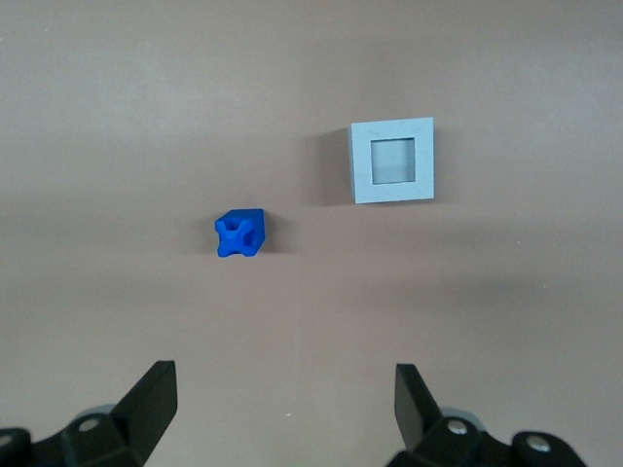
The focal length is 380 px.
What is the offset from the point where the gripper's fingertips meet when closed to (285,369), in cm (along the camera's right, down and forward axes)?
(-3.6, 15.2, 41.2)

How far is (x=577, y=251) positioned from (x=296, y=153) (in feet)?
1.369

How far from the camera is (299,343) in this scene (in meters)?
0.558

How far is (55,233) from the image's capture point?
523mm

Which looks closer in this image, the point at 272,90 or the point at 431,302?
the point at 272,90

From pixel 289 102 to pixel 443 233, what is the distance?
272 mm

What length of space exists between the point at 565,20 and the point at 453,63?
144mm

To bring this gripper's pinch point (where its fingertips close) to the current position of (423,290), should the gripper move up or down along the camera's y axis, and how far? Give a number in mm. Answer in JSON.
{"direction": "down", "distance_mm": 28}

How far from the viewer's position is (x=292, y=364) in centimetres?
56.5

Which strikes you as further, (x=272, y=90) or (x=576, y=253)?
(x=576, y=253)

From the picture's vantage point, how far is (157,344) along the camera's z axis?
560 mm

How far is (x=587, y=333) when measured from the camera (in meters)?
0.551

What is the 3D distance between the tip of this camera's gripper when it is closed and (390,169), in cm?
32.4

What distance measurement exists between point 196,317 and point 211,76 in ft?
1.101

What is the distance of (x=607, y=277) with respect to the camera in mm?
532

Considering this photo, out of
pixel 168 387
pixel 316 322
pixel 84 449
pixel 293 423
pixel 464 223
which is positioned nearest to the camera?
pixel 84 449

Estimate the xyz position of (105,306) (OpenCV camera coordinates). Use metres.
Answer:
(-0.309, 0.107, 0.547)

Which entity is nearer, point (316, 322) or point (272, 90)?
point (272, 90)

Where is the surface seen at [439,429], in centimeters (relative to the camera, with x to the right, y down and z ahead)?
(3.4, 5.3, 10.2)

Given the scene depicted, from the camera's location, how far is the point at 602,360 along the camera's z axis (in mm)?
560

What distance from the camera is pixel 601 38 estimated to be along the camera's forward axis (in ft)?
1.527

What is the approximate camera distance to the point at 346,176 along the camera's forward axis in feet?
1.654

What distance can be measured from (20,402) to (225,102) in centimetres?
56.3

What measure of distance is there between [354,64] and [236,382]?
0.486 metres

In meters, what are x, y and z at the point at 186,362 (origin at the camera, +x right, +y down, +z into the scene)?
(-0.196, 0.195, 0.566)

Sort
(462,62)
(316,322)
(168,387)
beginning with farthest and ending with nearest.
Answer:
(316,322), (462,62), (168,387)

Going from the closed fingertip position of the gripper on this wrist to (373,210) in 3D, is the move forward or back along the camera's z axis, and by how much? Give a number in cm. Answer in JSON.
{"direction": "forward", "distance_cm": 35.9}
